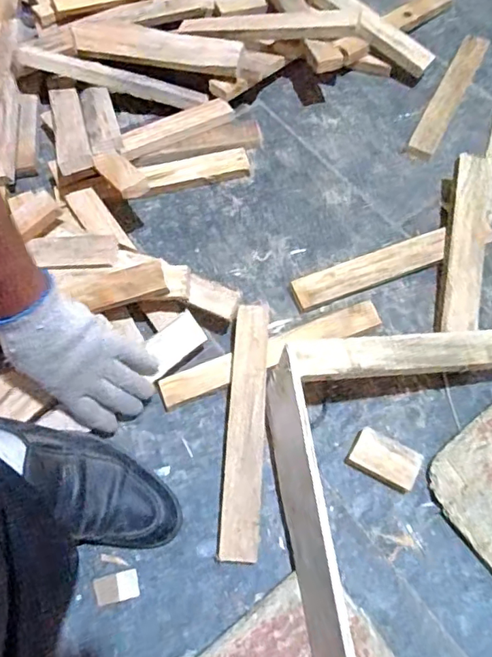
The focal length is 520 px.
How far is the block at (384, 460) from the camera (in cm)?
56.1
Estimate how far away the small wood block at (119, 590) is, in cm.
52.3
